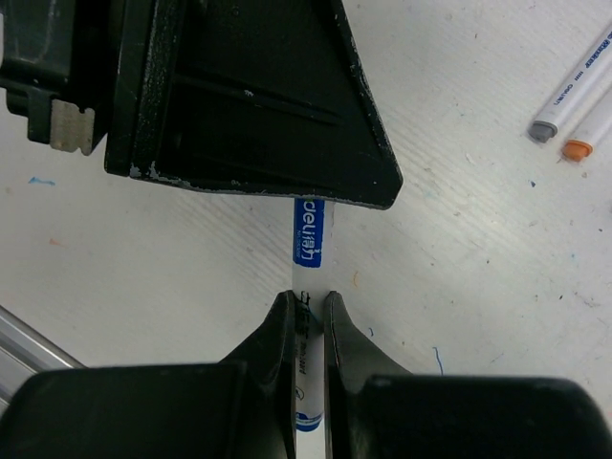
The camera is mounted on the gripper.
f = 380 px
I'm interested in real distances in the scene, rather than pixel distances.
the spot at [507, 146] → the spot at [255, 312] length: 16.8 cm.
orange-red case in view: Nope.
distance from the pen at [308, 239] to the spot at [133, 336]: 15.7 cm.
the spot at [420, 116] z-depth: 20.3 cm.
